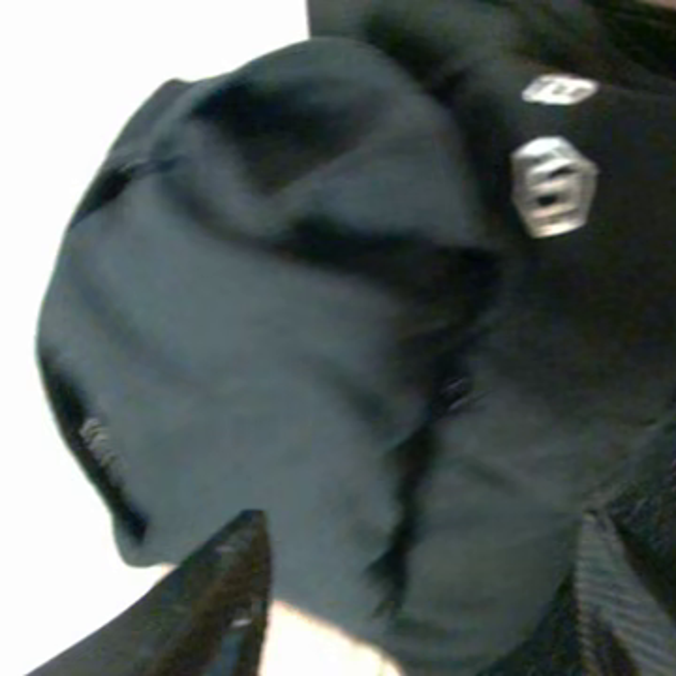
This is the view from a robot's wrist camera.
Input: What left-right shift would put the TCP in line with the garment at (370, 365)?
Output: left: 0.6 inches
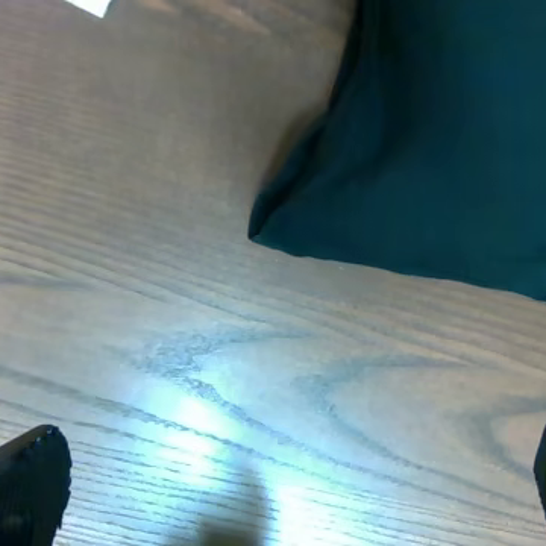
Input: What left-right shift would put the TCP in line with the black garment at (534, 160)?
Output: right: 6.2 inches
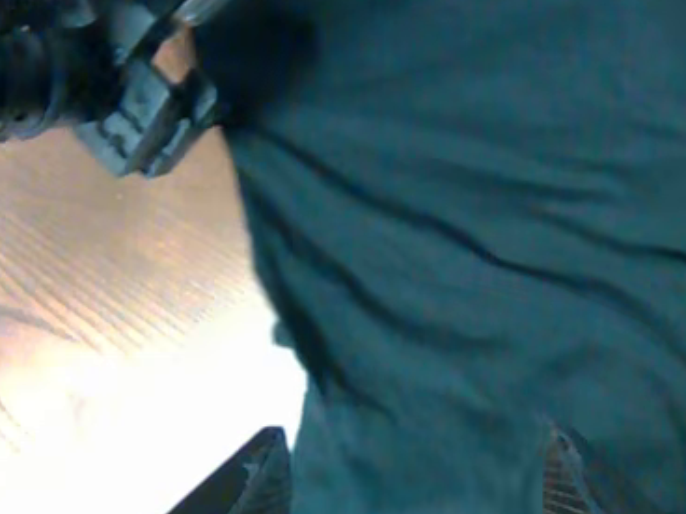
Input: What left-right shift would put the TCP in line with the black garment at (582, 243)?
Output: right: 3.5 inches
